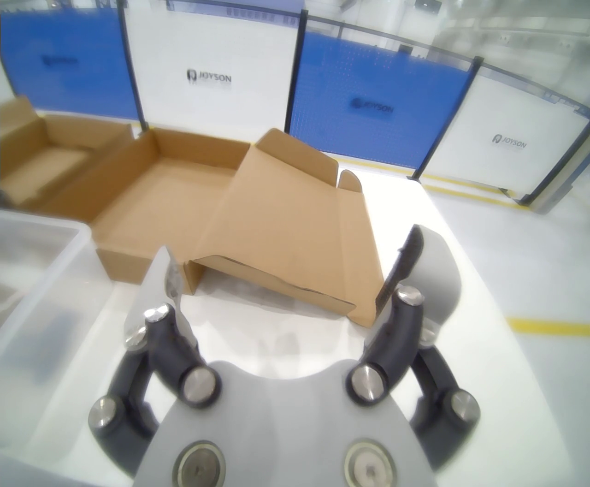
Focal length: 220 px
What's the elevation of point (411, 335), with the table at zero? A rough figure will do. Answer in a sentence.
Point (411, 335) is 21cm above the table.

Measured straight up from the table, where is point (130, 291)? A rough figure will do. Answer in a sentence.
Measured up from the table, point (130, 291) is at 0cm.

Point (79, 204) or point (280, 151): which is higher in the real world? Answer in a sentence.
Of point (79, 204) and point (280, 151), point (280, 151) is higher.

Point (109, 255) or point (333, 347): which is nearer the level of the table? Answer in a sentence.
Of point (109, 255) and point (333, 347), point (333, 347) is lower.

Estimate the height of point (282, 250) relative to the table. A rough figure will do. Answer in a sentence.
Point (282, 250) is 4cm above the table.

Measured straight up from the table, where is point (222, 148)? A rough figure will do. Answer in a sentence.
Point (222, 148) is 5cm above the table.

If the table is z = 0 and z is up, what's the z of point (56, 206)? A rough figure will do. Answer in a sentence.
Point (56, 206) is 5cm above the table.

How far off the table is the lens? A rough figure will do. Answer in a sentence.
The camera is 27cm above the table.

